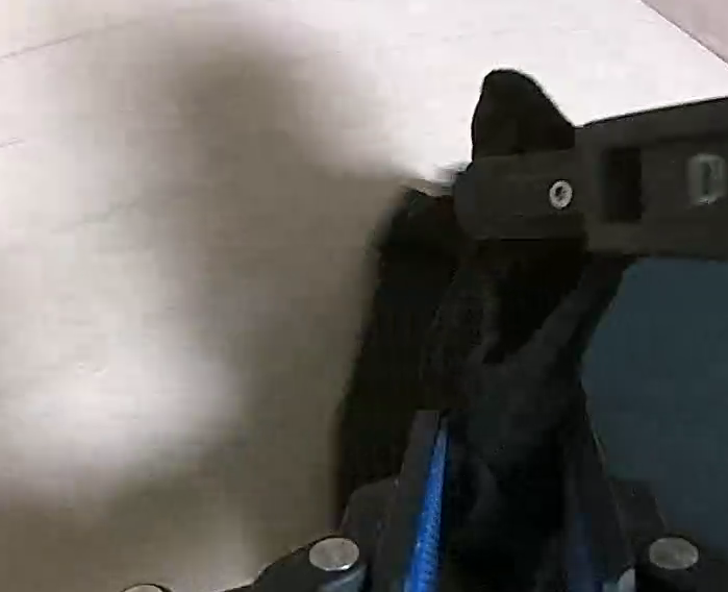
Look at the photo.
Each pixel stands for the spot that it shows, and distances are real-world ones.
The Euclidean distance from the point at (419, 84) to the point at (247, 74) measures 3.5 inches.
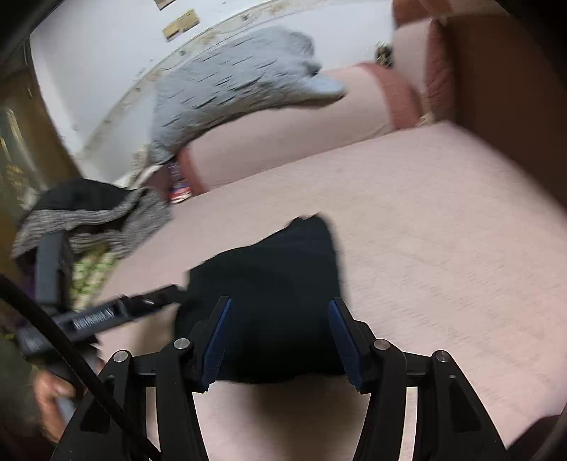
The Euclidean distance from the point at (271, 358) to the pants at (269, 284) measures 2.9 inches.
